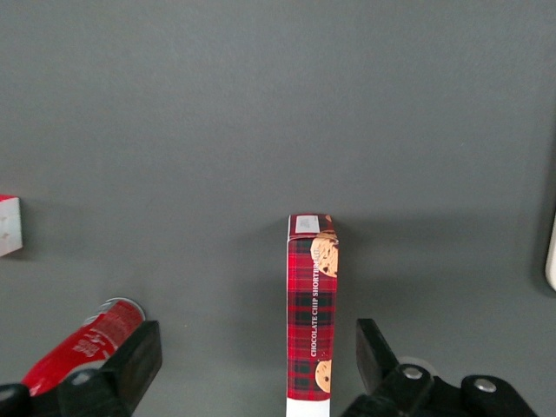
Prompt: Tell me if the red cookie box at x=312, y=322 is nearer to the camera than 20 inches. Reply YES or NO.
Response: YES

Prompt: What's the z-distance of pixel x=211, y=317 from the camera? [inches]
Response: 14 inches

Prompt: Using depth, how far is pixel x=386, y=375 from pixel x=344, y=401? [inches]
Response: 13 inches

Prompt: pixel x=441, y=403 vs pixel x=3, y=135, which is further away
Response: pixel x=3, y=135

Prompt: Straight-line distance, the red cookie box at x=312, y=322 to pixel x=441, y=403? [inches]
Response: 7 inches

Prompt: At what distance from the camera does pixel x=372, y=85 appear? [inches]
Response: 12 inches

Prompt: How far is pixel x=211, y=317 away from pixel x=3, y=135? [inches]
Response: 11 inches

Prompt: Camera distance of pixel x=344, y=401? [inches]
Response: 15 inches

